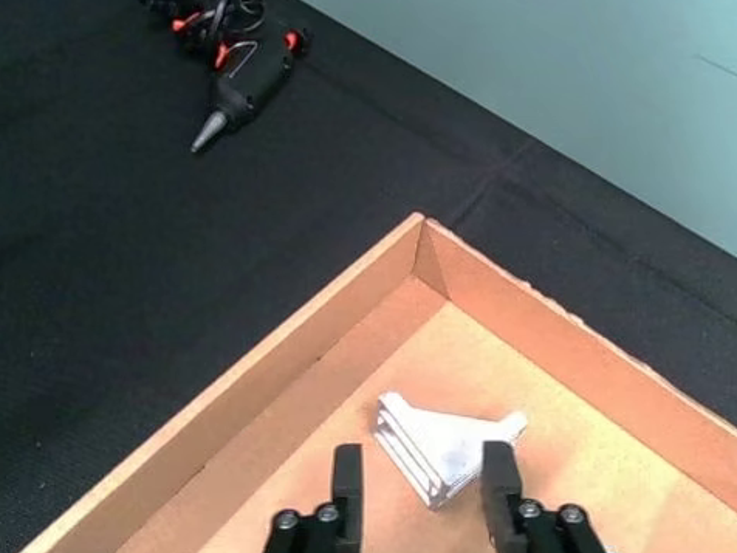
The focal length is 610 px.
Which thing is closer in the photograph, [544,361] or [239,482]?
[239,482]

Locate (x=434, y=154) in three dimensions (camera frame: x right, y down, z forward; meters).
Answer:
(0.038, -0.071, 0.349)

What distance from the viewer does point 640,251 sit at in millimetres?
322

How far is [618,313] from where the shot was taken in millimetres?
299

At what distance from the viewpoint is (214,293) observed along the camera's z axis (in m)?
0.282

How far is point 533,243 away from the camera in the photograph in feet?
1.045

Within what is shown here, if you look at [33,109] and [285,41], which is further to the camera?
[285,41]

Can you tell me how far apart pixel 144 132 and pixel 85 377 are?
14.7 cm

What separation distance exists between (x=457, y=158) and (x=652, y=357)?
0.148 metres

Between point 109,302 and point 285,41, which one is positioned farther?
point 285,41

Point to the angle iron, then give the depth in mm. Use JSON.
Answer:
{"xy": [443, 449], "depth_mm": 212}

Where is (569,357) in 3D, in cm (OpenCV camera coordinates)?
(8.5, 3.4, 25.8)

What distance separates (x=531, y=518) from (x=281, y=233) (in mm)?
201

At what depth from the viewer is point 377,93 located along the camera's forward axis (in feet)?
1.228

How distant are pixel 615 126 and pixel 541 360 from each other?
0.446 m

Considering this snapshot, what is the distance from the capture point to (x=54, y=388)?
0.248 m

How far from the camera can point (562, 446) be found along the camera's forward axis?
0.255 metres

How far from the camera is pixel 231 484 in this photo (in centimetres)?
23.3
